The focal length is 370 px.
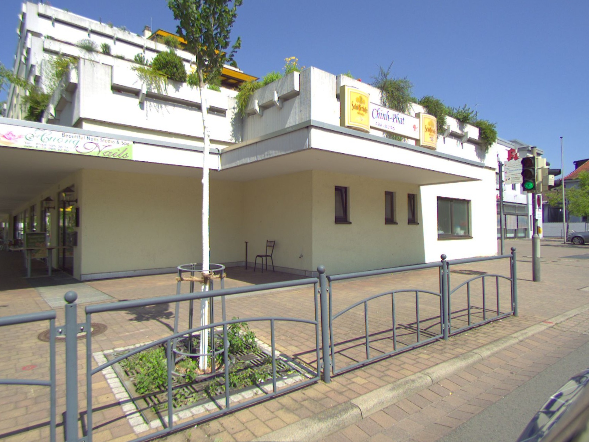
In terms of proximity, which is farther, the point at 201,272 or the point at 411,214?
the point at 411,214

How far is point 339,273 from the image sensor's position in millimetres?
9927

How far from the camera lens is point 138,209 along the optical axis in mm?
9472

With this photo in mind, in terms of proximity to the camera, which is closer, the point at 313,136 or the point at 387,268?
the point at 313,136

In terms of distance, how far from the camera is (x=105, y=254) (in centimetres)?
889

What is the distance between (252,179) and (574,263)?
11.8 metres

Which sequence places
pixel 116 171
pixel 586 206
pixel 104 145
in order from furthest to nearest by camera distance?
pixel 586 206
pixel 116 171
pixel 104 145

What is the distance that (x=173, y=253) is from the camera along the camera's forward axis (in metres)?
10.1

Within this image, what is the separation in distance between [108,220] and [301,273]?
5.12 meters

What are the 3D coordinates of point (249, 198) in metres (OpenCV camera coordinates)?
(-1.44, -0.69, 11.56)

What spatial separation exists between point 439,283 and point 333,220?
298 centimetres

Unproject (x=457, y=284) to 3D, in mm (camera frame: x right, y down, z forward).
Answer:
(3642, 1372, 8514)

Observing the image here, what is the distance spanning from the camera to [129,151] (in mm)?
7316

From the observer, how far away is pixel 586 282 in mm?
9362

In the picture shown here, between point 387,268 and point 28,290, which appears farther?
point 387,268

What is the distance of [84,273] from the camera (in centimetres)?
854

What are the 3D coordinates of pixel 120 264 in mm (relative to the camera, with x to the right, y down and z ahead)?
(-4476, 1075, 9148)

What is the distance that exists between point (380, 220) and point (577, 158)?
176 feet

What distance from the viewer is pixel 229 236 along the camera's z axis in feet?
37.3

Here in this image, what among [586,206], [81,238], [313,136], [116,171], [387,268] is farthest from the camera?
[586,206]

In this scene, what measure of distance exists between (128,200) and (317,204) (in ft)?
16.2

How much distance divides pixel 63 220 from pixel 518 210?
39892 mm

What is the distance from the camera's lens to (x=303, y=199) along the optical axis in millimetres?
9711
